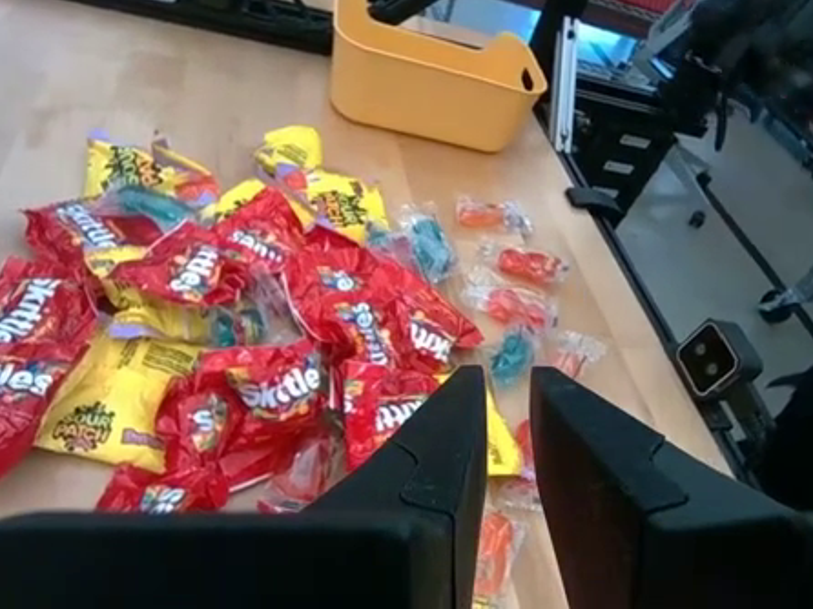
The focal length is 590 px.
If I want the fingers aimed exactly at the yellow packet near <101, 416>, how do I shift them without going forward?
182 millimeters to the left; 97 millimeters down.
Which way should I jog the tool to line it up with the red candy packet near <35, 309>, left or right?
Left.
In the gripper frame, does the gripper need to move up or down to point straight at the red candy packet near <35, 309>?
Down.
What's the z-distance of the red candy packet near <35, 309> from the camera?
About 295 millimeters.
